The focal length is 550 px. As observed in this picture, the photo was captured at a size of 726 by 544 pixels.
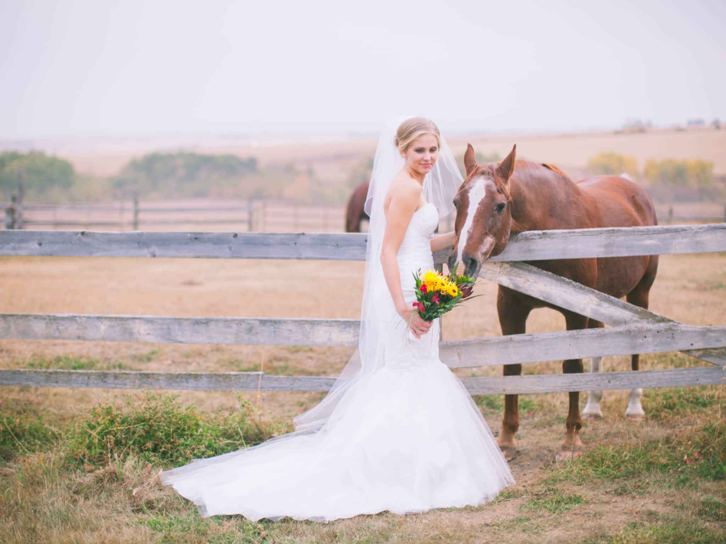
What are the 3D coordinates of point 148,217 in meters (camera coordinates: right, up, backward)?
(-19.09, 4.81, -48.56)

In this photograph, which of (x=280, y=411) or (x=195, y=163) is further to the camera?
(x=195, y=163)

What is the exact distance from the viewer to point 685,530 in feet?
9.99

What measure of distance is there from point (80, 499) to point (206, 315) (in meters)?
6.13

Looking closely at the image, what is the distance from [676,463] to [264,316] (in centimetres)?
687

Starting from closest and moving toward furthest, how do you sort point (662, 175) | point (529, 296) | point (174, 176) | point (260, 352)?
point (529, 296)
point (260, 352)
point (662, 175)
point (174, 176)

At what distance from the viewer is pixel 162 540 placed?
304 cm

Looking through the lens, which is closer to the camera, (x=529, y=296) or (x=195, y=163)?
(x=529, y=296)

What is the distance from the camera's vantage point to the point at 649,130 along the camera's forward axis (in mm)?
47562

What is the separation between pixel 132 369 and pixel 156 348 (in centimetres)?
101

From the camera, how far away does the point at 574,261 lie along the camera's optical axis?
165 inches

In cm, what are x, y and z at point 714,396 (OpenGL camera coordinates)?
(331, -117, -513)

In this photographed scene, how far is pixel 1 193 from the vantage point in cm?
5216

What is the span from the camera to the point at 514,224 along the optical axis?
3.94 meters

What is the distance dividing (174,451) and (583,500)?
288 centimetres

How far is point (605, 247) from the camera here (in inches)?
152

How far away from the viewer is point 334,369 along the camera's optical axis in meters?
6.78

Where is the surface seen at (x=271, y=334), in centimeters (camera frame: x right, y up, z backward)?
(-72, -49, -427)

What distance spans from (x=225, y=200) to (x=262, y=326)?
210 ft

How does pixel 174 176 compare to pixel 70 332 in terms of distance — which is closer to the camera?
pixel 70 332

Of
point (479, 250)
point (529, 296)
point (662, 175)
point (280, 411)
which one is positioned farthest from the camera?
point (662, 175)

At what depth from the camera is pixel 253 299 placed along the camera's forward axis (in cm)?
1136

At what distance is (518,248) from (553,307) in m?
0.74
